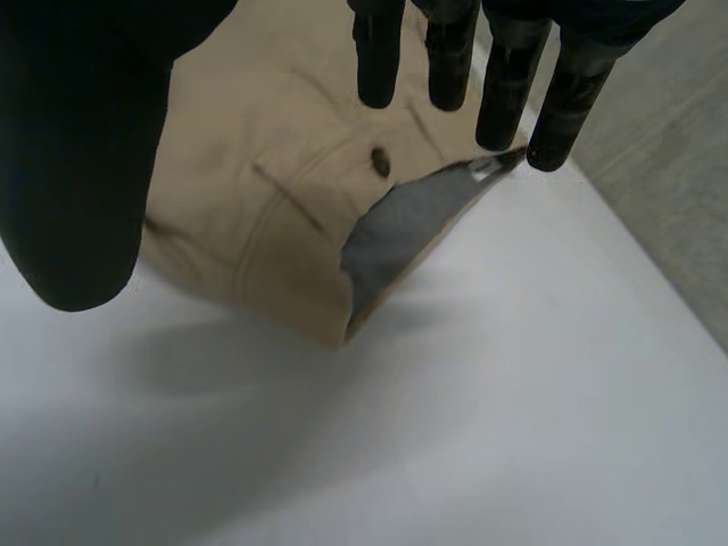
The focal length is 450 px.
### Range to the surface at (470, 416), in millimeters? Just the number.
206

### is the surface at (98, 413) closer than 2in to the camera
no

